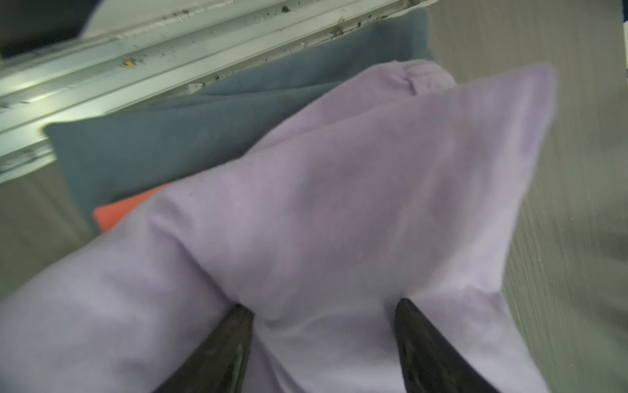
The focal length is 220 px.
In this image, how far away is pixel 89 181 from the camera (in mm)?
95

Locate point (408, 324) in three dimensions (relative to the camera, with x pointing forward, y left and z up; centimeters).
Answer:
(8.1, -3.2, -4.7)

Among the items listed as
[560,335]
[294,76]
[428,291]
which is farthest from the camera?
[560,335]

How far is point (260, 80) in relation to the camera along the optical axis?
12.5cm

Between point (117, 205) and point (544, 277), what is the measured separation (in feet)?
1.34

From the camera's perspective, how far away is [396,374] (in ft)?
0.30

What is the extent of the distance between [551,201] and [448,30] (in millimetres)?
225

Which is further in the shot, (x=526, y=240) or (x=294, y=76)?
(x=526, y=240)

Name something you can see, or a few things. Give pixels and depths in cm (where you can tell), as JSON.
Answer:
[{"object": "grey shirt", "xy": [170, 142], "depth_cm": 10.3}, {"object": "coral shirt", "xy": [125, 207], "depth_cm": 9.1}, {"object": "purple shirt", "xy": [339, 187]}]

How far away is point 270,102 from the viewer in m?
0.12

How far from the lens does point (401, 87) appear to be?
0.12 m

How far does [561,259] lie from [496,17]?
0.917 ft

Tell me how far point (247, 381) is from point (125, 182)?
9.5cm

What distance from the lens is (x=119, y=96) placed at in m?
0.13

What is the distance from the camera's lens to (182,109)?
0.10 meters

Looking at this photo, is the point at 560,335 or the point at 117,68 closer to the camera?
the point at 117,68

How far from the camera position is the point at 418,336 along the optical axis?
7.3cm

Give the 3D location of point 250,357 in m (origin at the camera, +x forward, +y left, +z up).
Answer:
(0.088, 0.029, -0.063)
